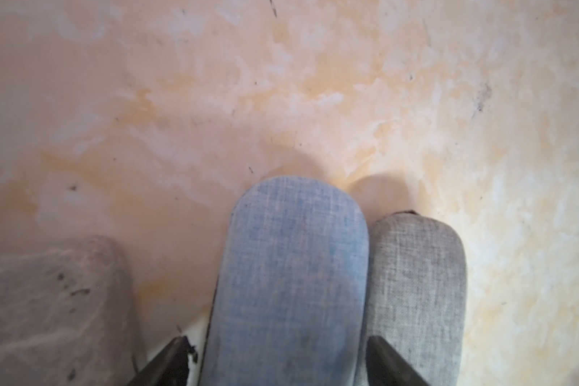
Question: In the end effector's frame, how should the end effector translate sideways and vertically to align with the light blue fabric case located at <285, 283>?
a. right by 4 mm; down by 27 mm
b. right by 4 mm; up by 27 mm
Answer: b

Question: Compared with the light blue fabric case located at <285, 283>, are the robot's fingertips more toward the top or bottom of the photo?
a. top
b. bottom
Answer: b

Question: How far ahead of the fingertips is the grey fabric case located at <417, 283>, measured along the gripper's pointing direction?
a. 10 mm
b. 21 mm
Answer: b

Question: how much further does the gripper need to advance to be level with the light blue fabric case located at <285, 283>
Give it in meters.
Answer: 0.005 m

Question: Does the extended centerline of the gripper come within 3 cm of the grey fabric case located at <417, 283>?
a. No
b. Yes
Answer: a

